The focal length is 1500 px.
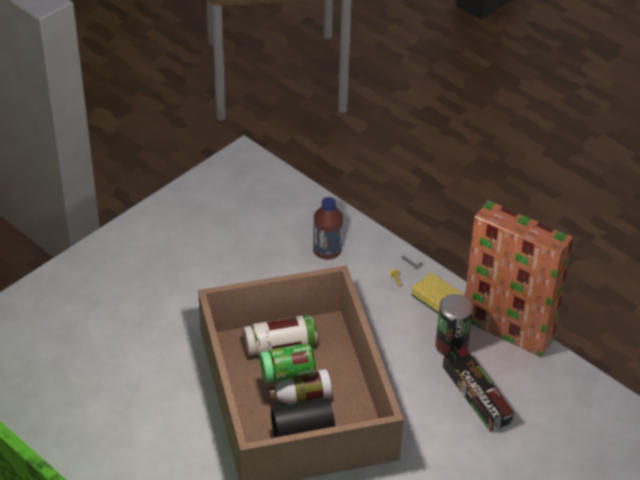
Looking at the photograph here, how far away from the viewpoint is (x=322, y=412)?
2.75 metres

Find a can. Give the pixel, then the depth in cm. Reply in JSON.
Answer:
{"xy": [453, 323], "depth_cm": 288.9}

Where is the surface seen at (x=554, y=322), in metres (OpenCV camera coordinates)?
(0.461, 0.162, 2.945)

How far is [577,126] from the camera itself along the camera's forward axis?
464.2cm

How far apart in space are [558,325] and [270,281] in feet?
4.41

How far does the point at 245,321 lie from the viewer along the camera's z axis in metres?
3.00

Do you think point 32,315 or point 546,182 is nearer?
point 32,315

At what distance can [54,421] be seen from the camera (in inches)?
111.50

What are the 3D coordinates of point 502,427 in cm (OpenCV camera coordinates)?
(34.6, 35.6, 284.2)

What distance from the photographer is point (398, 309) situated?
10.020 ft

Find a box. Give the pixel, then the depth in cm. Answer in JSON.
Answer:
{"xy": [516, 277], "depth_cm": 286.8}

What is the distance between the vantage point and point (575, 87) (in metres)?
4.78

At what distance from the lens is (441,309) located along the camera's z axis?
289.3 cm

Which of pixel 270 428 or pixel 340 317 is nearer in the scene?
pixel 270 428

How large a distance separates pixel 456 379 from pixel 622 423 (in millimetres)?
325

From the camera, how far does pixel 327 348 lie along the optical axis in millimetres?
2971

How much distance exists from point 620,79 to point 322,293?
84.59 inches

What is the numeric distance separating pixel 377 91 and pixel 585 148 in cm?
68.0

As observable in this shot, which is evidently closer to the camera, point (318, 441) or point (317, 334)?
point (318, 441)
